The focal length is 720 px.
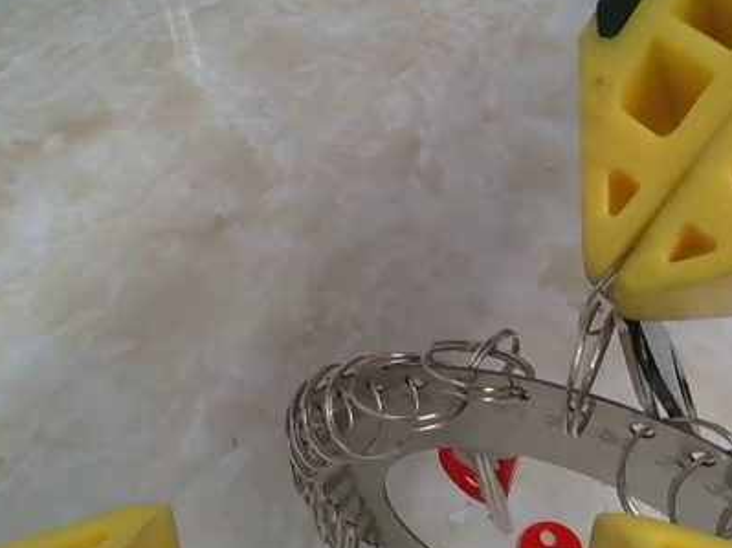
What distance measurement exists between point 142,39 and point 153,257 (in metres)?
0.216

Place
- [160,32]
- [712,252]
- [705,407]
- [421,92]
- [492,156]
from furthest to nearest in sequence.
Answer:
[160,32]
[421,92]
[492,156]
[705,407]
[712,252]

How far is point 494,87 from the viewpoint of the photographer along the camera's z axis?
44.1 centimetres

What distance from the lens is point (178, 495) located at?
275 mm

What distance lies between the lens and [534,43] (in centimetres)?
47.3

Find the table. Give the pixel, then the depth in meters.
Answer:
(79, 204), 0.390 meters

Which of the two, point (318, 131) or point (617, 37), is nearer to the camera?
point (617, 37)

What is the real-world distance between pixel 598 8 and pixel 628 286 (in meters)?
0.041

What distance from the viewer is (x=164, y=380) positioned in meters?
0.310

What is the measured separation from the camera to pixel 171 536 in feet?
0.302

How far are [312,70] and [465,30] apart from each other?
109 millimetres

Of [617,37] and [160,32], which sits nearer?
[617,37]

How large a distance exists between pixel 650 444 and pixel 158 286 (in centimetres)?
26.4

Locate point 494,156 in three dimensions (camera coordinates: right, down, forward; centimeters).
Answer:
(7.1, -6.5, 39.8)

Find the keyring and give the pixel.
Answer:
(540,451)

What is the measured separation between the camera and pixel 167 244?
1.199 feet

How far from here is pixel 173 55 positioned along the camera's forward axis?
0.485 metres

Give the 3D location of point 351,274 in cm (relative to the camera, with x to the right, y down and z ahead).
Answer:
(-0.7, 0.0, 34.6)

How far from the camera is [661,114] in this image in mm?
106
